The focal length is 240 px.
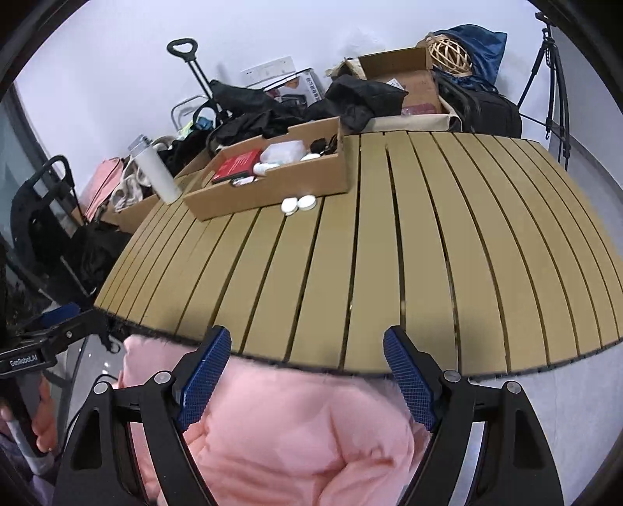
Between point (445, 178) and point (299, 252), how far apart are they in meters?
0.28

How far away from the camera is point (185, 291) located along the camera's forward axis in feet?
1.14

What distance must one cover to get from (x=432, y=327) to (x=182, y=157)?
0.94 metres

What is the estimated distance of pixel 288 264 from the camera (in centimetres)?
32.0

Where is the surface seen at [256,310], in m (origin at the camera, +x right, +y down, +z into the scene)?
(-0.063, 0.057, 0.289)

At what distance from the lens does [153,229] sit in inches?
21.41

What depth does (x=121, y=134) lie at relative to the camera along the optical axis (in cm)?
106.5

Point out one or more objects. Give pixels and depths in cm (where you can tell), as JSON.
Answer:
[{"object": "red packet", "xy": [237, 165], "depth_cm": 49.6}, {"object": "black trolley", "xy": [43, 218]}, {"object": "tripod", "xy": [553, 86]}, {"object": "tall white bottle", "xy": [156, 172], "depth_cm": 52.2}, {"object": "slatted wooden table", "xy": [429, 253], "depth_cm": 26.5}, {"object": "shallow cardboard box", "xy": [273, 187], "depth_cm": 38.2}]

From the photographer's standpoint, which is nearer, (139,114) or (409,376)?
(409,376)

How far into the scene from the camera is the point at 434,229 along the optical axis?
28.4cm

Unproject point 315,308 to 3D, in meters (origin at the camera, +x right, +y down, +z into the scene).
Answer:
(0.009, 0.051, 0.267)

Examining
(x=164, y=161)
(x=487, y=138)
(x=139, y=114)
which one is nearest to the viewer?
(x=487, y=138)

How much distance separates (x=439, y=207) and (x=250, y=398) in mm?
343

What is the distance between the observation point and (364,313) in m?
0.24

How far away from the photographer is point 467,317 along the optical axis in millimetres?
204

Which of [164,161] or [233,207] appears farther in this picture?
[164,161]

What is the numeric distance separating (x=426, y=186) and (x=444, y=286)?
0.19 m

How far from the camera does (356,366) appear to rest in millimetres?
213
